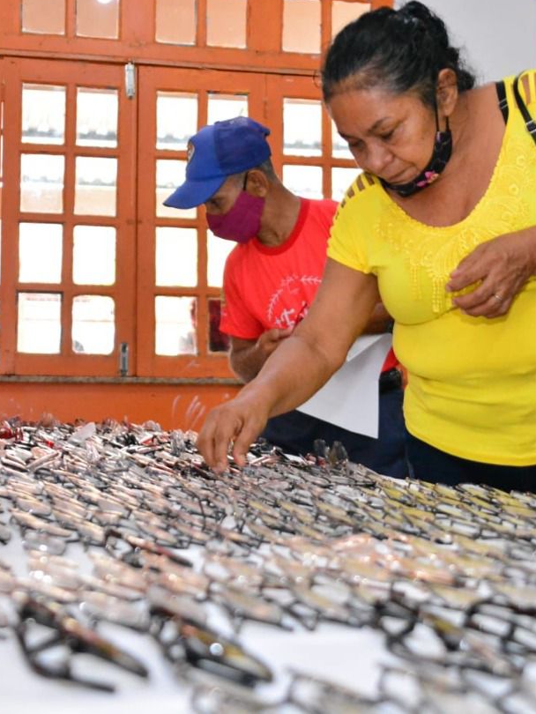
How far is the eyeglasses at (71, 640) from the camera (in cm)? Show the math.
Edge pixels: (24, 595), (145, 678)
Actual size ≈ 11.7 cm
Apparent size = sqrt((145 - 24)^2 + (678 - 595)^2) = 147 px
Focal length ≈ 1020 px
Depth = focal length * actual size / apparent size = 1020 * 11.7 / 147 = 81.2 cm
